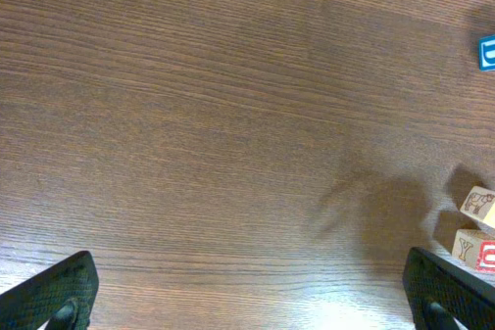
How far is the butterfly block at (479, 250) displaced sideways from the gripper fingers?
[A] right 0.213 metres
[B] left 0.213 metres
A
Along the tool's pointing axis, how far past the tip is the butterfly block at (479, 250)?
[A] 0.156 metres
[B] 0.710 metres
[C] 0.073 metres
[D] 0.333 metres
A
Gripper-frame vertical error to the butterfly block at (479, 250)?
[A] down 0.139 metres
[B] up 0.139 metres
A
